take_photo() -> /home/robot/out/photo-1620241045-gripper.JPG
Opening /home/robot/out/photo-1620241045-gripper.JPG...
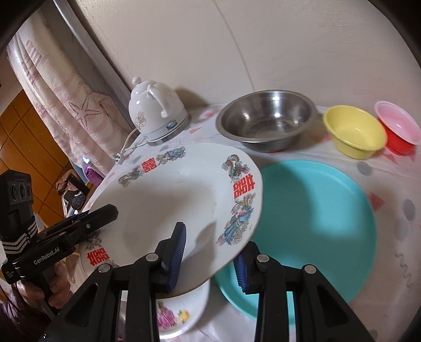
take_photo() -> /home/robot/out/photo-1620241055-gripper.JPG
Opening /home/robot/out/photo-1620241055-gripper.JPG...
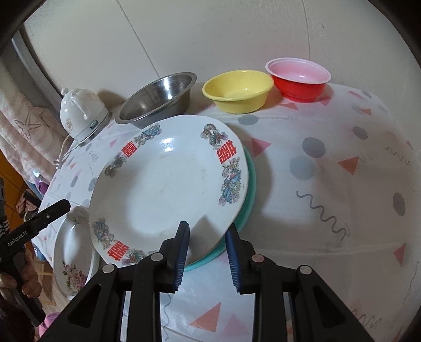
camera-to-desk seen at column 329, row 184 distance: 5.4 inches.
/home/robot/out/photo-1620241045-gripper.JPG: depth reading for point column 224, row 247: 3.6 inches.
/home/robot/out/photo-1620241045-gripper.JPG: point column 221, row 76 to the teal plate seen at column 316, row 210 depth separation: 7.8 inches.
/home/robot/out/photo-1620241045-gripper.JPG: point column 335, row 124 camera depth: 7.9 inches.
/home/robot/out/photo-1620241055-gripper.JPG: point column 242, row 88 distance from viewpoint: 10.2 inches.
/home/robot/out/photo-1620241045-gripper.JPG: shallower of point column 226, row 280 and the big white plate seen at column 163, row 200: Point column 226, row 280.
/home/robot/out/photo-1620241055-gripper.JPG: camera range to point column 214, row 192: 5.9 inches.
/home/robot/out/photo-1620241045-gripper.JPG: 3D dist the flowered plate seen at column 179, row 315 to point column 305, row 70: 18.7 inches.
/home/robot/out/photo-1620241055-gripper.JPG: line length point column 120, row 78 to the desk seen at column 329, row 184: 21.8 inches.
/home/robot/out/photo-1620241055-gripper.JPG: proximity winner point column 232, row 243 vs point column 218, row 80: Point column 232, row 243.
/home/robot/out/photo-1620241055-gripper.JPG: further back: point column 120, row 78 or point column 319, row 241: Point column 120, row 78.
